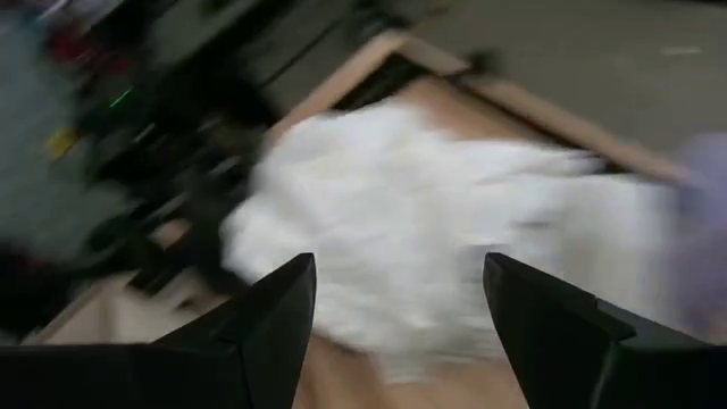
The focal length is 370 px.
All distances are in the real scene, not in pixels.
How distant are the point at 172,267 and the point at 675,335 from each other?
0.420 m

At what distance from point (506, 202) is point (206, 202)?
28.9 cm

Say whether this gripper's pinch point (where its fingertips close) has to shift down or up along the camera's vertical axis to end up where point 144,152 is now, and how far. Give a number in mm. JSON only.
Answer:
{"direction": "up", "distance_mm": 73}

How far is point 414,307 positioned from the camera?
30.1 cm

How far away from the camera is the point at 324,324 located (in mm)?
310

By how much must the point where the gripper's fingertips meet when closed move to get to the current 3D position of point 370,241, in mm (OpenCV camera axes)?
(-10, 10, 191)

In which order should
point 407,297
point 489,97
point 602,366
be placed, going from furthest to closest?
point 489,97 → point 407,297 → point 602,366

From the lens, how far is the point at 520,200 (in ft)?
1.085

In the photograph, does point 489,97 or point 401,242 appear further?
point 489,97

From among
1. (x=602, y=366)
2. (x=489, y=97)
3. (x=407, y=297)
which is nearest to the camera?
(x=602, y=366)

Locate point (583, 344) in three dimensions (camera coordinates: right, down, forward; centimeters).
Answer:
(3.8, 2.4, 6.5)

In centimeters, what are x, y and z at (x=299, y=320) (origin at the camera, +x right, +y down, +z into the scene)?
(-1.7, 2.7, 8.7)

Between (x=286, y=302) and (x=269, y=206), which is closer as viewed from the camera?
(x=286, y=302)

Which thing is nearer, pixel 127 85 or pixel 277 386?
pixel 277 386

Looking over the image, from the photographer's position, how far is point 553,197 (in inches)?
12.56

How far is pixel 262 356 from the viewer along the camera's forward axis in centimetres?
6.6

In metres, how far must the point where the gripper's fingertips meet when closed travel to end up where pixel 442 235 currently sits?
0.214

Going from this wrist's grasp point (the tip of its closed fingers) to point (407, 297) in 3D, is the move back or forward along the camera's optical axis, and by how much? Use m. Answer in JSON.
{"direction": "forward", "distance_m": 0.190}

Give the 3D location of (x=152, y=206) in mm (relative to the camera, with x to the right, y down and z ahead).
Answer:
(-230, 0, 389)

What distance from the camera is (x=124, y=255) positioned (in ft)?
1.254

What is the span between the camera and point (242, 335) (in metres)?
0.060

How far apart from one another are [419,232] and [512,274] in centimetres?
22.5

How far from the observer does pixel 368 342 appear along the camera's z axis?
1.030 ft

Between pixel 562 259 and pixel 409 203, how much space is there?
0.138m

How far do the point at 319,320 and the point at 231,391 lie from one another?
26.5 centimetres

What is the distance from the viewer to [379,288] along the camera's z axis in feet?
0.998
